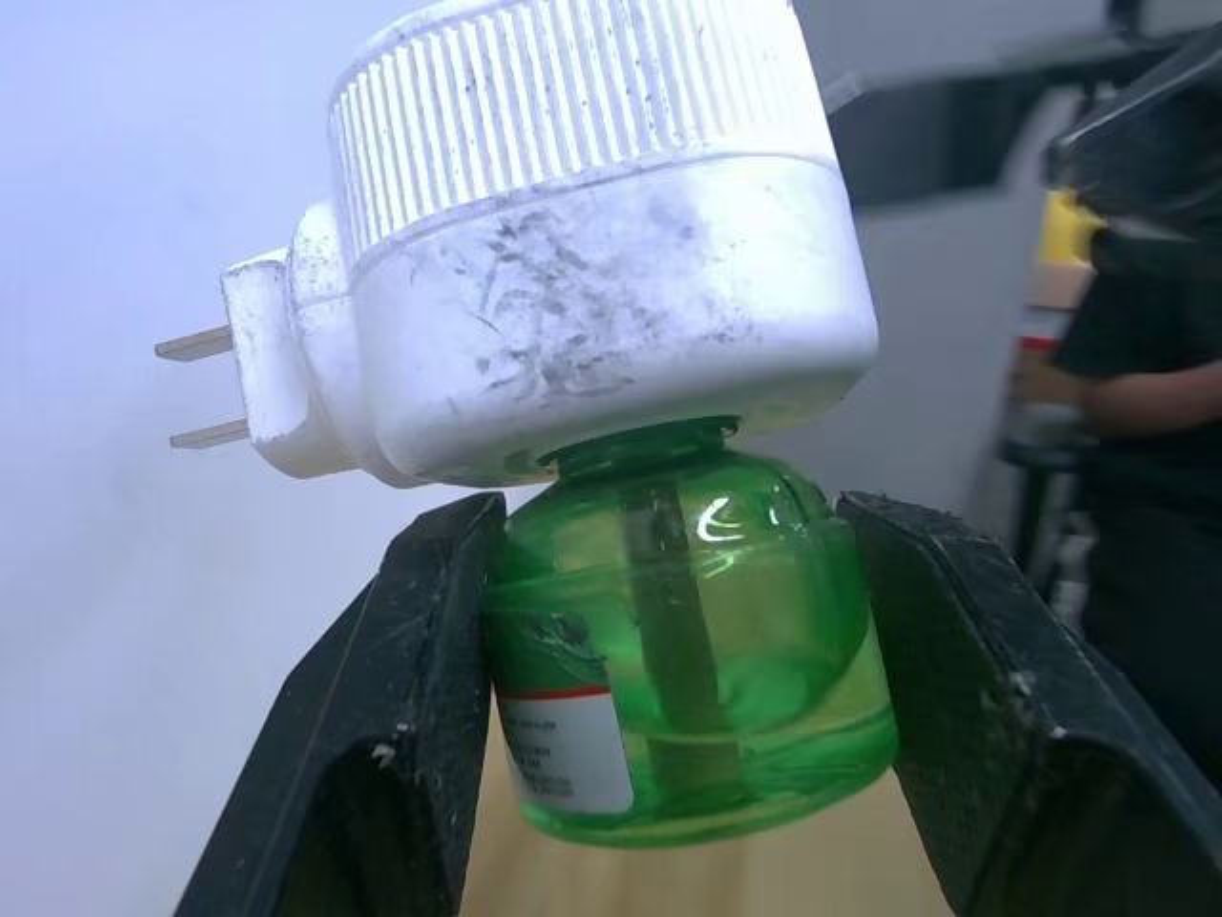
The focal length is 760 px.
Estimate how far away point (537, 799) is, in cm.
7.7
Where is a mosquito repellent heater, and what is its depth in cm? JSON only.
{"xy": [571, 247], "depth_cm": 6.6}
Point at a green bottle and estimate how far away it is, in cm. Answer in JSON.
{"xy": [692, 650], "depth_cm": 7.1}
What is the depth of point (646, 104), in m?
0.07
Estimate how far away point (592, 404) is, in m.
0.07
